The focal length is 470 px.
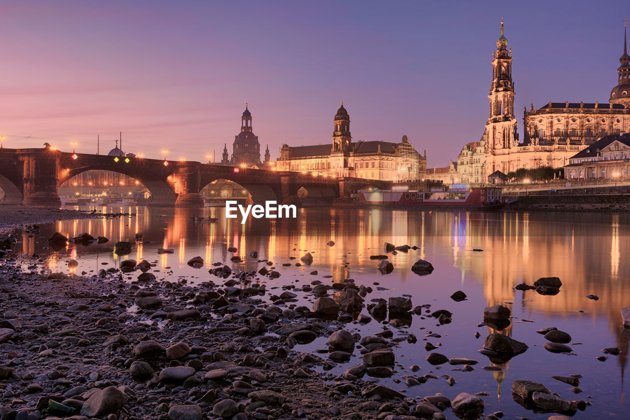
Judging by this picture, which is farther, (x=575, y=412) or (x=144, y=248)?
(x=144, y=248)

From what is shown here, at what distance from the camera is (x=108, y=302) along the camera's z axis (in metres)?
11.1

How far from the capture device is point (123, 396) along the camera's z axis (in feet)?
18.2

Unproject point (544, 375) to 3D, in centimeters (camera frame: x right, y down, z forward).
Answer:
(343, 247, 699)

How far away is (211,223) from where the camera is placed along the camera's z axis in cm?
5113

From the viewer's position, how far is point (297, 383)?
21.3 ft

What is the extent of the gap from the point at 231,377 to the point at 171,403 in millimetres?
1059

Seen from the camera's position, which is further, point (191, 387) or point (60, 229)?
point (60, 229)

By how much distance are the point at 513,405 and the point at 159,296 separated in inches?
352

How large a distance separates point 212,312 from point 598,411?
728cm

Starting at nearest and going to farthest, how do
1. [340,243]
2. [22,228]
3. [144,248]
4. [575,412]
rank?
1. [575,412]
2. [144,248]
3. [340,243]
4. [22,228]

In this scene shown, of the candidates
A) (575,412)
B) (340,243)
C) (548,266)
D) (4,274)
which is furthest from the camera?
(340,243)

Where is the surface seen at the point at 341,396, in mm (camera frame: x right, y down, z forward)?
(350, 2412, 6083)

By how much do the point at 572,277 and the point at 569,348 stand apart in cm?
996

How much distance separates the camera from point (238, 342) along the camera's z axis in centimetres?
807

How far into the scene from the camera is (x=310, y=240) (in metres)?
31.4

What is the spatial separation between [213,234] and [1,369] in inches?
1178

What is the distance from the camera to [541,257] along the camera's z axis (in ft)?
74.6

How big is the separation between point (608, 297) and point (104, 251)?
2125cm

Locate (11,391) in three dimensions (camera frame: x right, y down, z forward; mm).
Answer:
(-3717, 2225, 5763)

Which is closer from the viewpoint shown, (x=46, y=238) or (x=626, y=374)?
(x=626, y=374)

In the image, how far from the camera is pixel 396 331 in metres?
9.26

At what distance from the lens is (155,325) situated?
30.1 ft
